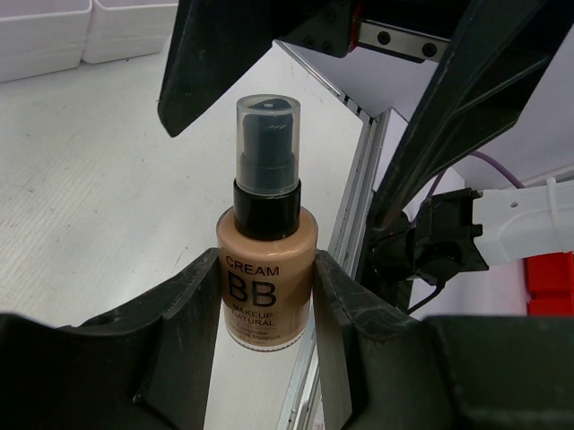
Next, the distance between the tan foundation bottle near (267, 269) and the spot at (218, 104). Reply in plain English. Roughly 13.1 inches.
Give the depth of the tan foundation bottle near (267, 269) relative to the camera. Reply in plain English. Roughly 4.6 inches from the viewpoint.
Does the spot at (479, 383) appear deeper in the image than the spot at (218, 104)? No.
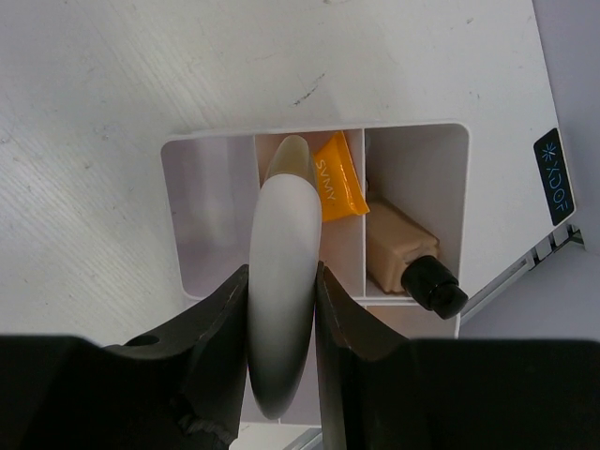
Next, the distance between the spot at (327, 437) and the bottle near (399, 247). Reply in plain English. Roughly 5.3 inches.
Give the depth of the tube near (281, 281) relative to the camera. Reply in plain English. Roughly 4.5 inches from the viewpoint.
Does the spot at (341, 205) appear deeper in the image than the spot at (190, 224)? No.
